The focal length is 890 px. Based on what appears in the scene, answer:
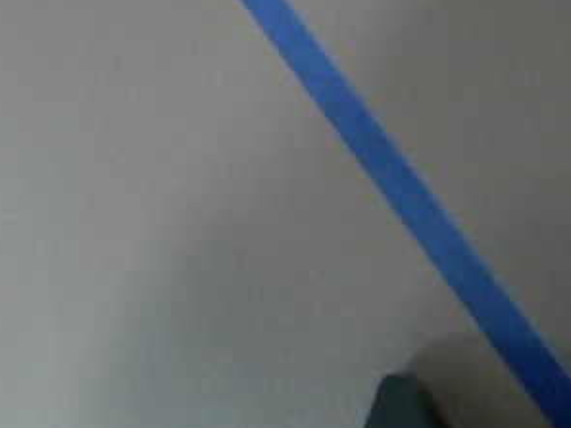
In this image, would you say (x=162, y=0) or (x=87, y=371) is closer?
(x=162, y=0)

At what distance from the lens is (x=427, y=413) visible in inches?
7.25

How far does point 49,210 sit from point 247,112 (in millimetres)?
113

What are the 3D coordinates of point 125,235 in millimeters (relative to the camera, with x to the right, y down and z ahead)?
(-45, 6, 254)

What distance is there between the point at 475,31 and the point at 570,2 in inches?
0.72

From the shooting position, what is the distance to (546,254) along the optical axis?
15.0 centimetres

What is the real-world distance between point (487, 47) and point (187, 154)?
95 mm

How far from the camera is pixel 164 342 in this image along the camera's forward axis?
0.256 m

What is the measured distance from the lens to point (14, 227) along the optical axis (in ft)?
1.018

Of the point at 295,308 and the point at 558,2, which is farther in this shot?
the point at 295,308

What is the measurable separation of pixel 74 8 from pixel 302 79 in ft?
0.292

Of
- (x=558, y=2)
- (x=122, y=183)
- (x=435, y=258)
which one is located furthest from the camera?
(x=122, y=183)

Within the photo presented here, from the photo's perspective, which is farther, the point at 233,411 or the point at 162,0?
the point at 233,411

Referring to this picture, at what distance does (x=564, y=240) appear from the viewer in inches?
5.77

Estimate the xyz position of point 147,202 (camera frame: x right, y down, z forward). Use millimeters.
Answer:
(-37, -3, 240)

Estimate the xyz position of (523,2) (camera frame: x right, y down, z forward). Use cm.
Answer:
(3.8, -3.3, 13.7)

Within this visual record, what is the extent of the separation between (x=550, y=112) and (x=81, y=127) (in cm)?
15.3

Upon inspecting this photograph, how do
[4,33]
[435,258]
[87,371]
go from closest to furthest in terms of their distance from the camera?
[435,258] → [4,33] → [87,371]

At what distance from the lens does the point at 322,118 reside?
0.591ft

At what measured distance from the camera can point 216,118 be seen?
20.6cm

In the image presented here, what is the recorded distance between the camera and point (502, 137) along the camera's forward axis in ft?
0.489

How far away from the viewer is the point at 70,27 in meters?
0.242

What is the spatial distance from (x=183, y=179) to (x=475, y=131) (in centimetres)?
9.3
